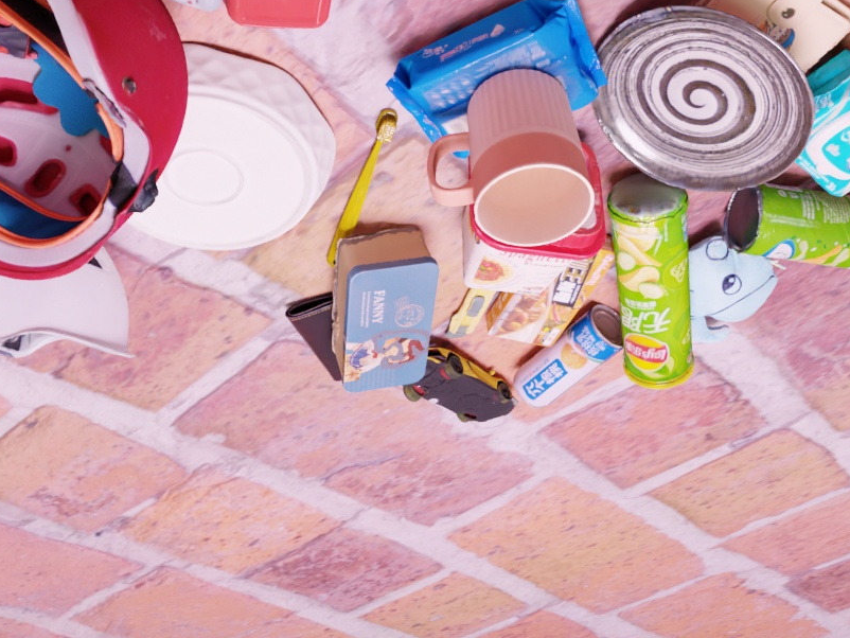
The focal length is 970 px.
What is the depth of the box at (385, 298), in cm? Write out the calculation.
Edge pixels: (383, 229), (383, 388)
Real span parallel to the image plane ≈ 15.1 cm
Span in pixels = 388 − 229 = 159 px
Distance = focal length × real span ÷ span in pixels = 970 × 15.1 ÷ 159 = 92.1 cm
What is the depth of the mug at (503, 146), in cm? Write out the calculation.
Edge pixels: (517, 68), (517, 246)
Real span parallel to the image plane ≈ 13.0 cm
Span in pixels = 246 − 68 = 178 px
Distance = focal length × real span ÷ span in pixels = 970 × 13.0 ÷ 178 = 70.8 cm
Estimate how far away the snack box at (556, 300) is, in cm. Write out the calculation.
Edge pixels: (487, 332), (612, 264)
Real span parallel to the image plane ≈ 14.2 cm
Span in pixels = √((612 − 487)² + (332 − 264)²) = 142 px
Distance = focal length × real span ÷ span in pixels = 970 × 14.2 ÷ 142 = 97.0 cm
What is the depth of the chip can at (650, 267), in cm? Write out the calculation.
Edge pixels: (647, 175), (654, 388)
Real span parallel to the image plane ≈ 20.0 cm
Span in pixels = √((654 − 647)² + (388 − 175)²) = 213 px
Distance = focal length × real span ÷ span in pixels = 970 × 20.0 ÷ 213 = 91.1 cm
